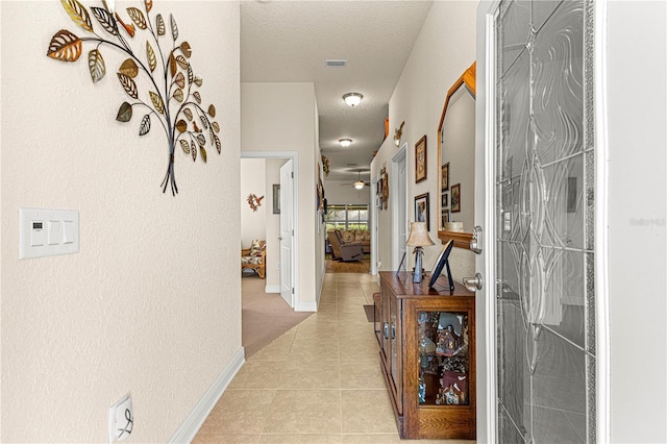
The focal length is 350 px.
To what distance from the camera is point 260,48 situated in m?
3.37

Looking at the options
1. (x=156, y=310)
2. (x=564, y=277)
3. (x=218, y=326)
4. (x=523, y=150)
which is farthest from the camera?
(x=218, y=326)

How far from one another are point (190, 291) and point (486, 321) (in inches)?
52.8

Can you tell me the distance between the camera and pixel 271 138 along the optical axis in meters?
4.20

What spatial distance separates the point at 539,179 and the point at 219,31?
207 centimetres

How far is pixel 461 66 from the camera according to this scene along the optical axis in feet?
6.70

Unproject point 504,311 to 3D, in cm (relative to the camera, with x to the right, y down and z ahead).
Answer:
(53, 28, 108)

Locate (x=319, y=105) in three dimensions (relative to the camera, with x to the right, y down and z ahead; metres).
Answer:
(-0.21, -1.71, 5.15)

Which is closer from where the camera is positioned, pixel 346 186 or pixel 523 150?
pixel 523 150

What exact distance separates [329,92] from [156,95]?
3436 millimetres

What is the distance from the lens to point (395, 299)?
71.7 inches

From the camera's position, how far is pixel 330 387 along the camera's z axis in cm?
224

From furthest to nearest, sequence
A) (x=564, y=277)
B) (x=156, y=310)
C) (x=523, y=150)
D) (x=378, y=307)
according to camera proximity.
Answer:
(x=378, y=307), (x=156, y=310), (x=523, y=150), (x=564, y=277)

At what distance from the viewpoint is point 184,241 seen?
1683mm

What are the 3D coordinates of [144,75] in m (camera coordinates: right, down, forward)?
(-0.73, -0.56, 1.34)

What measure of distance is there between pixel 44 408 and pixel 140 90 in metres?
1.06

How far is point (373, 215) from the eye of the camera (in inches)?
296

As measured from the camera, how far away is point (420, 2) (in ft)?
8.81

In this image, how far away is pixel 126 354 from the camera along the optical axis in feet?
3.98

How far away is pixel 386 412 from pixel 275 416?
2.00ft

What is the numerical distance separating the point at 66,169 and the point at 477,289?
1311mm

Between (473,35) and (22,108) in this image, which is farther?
(473,35)

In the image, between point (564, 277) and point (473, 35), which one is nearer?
point (564, 277)
